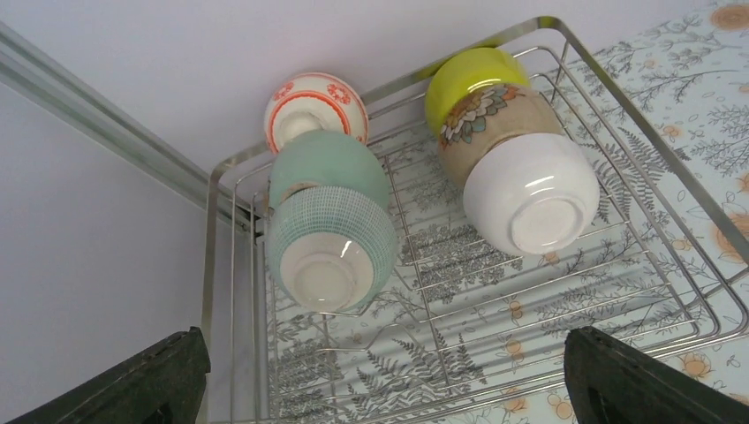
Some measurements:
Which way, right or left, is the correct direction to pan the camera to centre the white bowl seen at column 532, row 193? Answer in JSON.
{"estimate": "right"}
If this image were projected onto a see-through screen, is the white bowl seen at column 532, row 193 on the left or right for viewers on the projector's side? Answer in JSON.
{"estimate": "right"}
